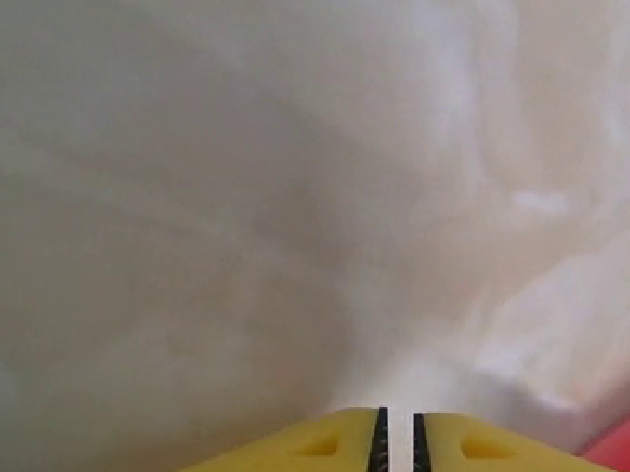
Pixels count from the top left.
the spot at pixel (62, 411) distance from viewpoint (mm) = 81
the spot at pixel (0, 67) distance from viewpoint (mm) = 69
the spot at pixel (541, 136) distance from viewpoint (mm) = 112
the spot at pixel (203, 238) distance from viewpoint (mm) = 85
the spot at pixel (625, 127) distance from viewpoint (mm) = 124
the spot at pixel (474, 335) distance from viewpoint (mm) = 115
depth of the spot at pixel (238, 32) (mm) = 80
